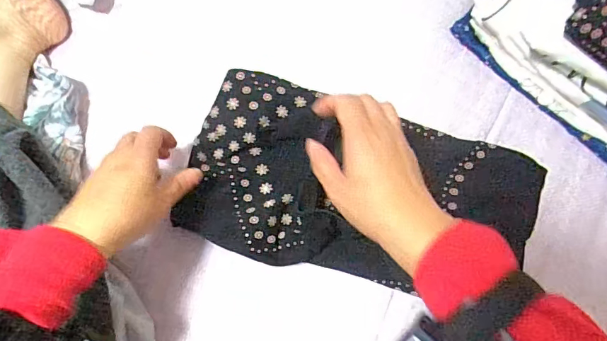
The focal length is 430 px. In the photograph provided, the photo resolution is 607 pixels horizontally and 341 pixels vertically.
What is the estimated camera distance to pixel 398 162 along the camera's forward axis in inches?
12.24

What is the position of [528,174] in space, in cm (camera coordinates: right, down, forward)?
(23.8, 0.4, 45.9)

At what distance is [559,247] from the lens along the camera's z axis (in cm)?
46.4

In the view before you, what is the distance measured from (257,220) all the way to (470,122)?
0.870 feet

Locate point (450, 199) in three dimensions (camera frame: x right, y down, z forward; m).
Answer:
(0.155, 0.031, 0.458)

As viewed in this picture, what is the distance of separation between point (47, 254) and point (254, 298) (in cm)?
21.8

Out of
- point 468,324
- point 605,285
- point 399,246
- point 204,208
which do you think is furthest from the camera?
point 605,285

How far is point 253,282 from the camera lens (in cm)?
45.2

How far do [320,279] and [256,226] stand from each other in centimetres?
10.2

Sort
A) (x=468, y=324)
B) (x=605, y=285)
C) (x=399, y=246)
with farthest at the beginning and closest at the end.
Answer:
1. (x=605, y=285)
2. (x=399, y=246)
3. (x=468, y=324)

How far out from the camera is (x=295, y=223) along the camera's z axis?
42.9 centimetres

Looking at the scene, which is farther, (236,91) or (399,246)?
(236,91)

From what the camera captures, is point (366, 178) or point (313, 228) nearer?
point (366, 178)

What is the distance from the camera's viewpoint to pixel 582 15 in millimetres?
388

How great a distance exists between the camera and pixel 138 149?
35.7cm

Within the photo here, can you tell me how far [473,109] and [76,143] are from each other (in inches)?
17.12

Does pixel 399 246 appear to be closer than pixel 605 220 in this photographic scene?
Yes

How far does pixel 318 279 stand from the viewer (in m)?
0.461

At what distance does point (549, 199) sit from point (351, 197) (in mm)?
281

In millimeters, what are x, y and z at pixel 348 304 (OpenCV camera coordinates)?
(47, 140, 453)

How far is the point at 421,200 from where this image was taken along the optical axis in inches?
11.73

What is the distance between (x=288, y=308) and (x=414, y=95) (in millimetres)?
285

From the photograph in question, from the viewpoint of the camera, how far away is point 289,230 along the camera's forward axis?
0.427 m
